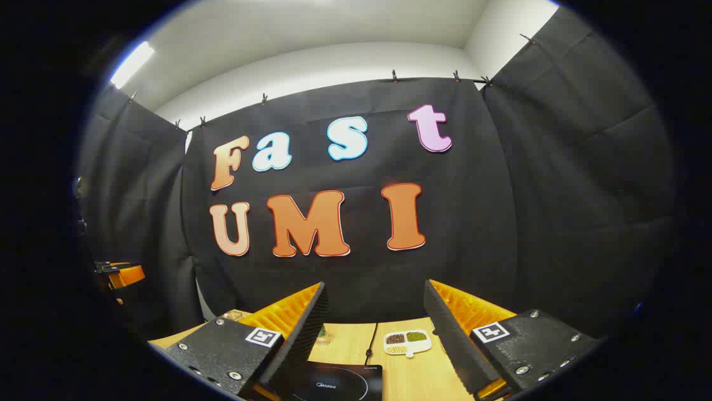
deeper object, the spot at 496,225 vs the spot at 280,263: spot at 280,263
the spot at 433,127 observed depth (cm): 81.4
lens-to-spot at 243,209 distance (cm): 86.4
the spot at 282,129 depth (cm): 91.7
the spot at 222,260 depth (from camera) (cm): 85.1
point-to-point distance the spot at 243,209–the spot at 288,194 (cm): 25.9
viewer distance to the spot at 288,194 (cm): 85.2
